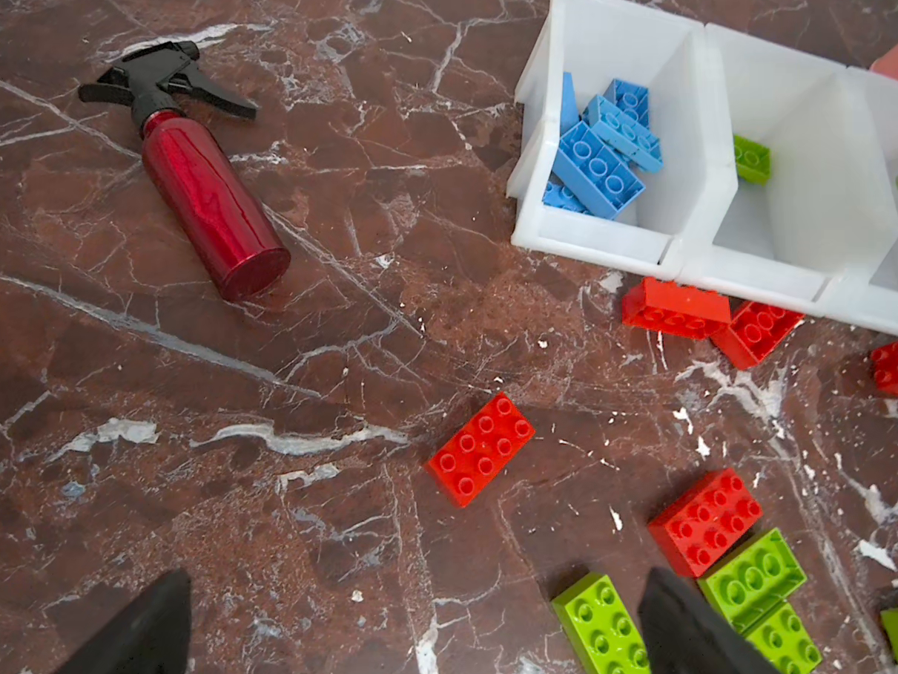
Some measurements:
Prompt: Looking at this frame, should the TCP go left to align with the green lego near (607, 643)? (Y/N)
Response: N

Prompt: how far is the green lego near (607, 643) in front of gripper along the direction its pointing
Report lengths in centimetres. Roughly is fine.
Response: 11

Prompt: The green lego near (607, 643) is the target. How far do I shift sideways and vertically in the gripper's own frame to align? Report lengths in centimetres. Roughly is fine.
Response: 11 right and 18 down

